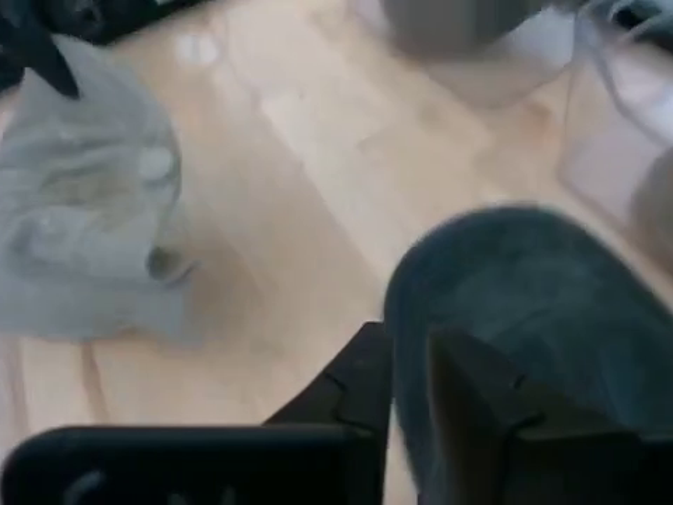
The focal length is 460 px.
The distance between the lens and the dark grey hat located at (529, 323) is 9 inches.
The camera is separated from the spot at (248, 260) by 13 inches.
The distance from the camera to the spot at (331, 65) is 17 inches.
